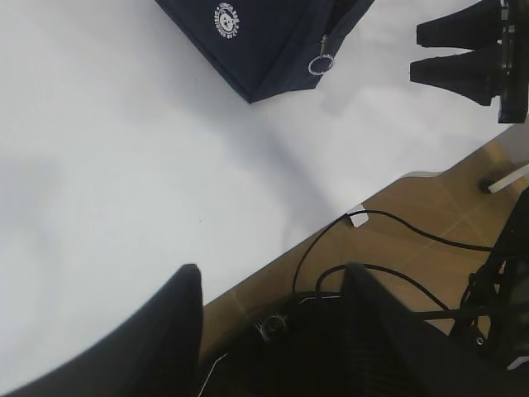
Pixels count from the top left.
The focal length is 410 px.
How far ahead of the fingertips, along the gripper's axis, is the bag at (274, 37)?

319 mm.

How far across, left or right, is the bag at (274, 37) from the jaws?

4 mm to the right.

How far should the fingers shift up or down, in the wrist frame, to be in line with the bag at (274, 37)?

64 mm up.

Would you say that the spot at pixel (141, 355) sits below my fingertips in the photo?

Yes.

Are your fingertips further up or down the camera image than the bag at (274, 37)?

Down.

